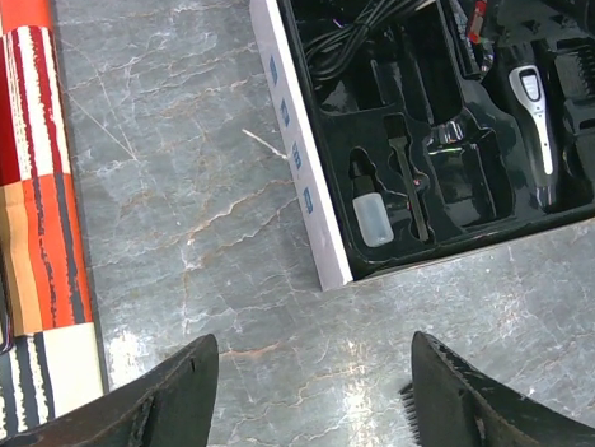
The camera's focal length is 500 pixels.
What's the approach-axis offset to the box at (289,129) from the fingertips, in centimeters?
20

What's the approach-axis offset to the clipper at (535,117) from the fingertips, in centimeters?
22

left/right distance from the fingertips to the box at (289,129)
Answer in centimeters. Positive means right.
-2

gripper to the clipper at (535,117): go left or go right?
right

